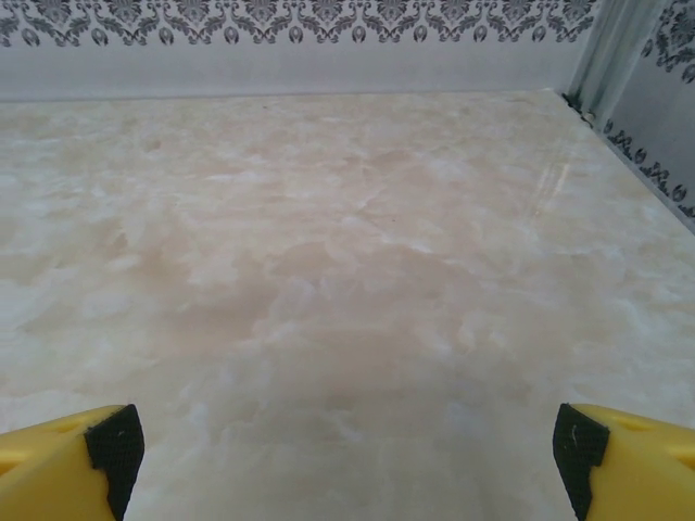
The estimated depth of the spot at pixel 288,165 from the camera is 32.2 cm.
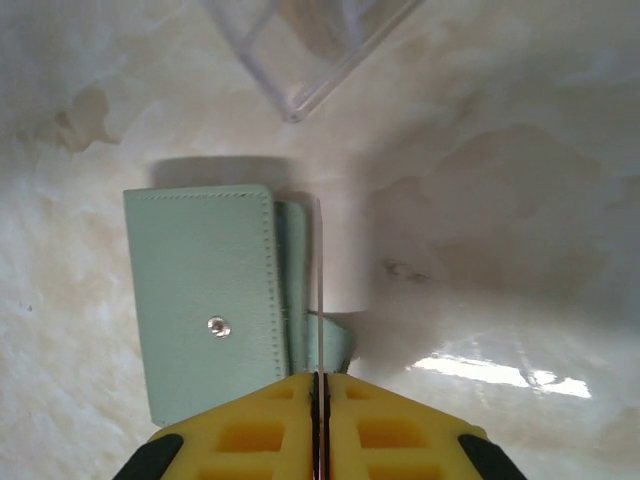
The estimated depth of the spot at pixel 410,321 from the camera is 13.2 cm.
